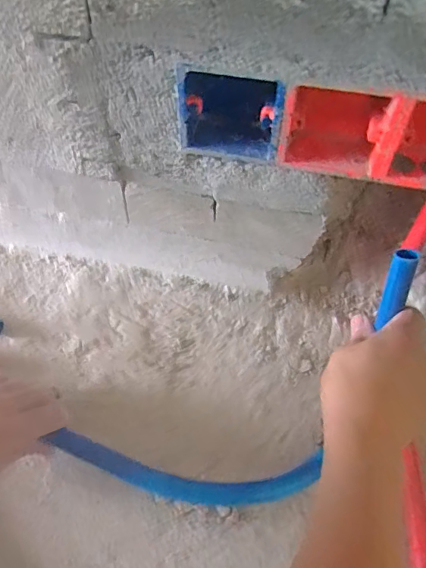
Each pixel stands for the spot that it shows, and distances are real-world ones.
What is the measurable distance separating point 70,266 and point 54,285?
32 millimetres

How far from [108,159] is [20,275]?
0.776 ft

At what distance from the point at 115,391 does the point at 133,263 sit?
0.168 meters

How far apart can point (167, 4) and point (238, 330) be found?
34.4cm

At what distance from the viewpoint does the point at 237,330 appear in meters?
0.545

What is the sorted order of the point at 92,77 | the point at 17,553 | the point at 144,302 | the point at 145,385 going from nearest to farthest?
the point at 92,77 < the point at 17,553 < the point at 145,385 < the point at 144,302

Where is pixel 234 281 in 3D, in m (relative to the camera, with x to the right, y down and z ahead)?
(0.027, -0.003, 0.571)

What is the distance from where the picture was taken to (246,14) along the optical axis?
305mm

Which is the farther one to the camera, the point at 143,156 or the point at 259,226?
the point at 259,226

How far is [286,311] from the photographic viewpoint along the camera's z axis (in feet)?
1.831

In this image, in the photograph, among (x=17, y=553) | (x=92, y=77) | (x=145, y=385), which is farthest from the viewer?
(x=145, y=385)

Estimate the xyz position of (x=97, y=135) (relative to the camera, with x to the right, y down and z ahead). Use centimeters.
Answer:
(-10.6, -13.6, 41.7)

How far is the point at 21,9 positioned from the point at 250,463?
1.425 ft

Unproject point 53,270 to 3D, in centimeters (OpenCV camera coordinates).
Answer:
(-20.6, -1.7, 58.9)

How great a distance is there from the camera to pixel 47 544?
0.417 m

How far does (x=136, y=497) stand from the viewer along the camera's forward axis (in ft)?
1.435

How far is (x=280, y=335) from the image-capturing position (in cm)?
53.9

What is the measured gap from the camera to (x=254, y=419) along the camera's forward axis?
477 millimetres

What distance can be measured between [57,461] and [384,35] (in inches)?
18.19

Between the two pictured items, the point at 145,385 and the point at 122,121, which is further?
the point at 145,385

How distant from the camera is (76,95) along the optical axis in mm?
387

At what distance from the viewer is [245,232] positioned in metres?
0.485

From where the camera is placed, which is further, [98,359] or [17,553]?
[98,359]
